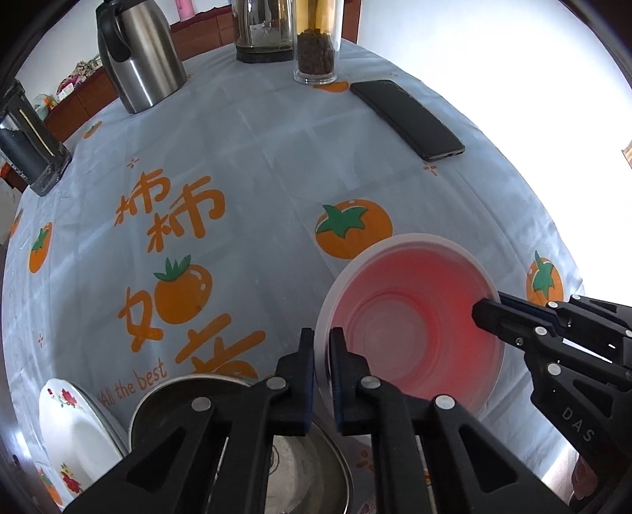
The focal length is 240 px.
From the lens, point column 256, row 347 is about 0.161m away.
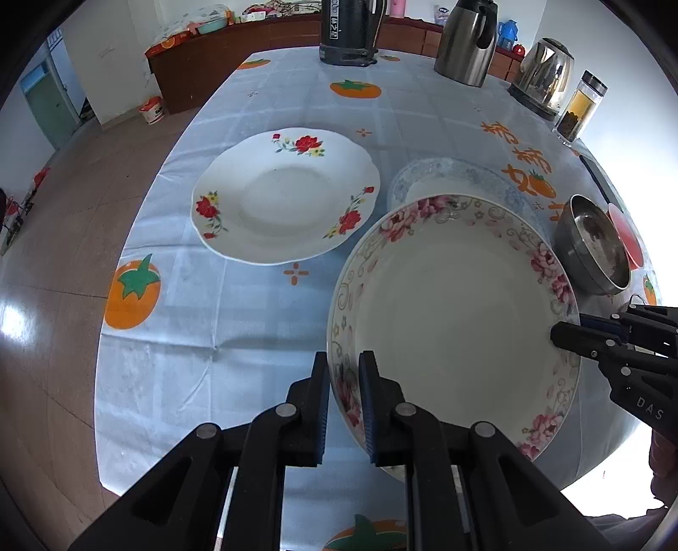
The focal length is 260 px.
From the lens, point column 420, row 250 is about 0.152m away.
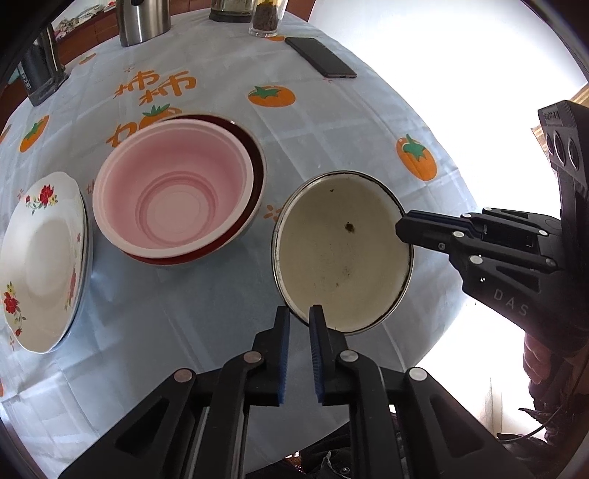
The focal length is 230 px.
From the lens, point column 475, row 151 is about 0.412m away.
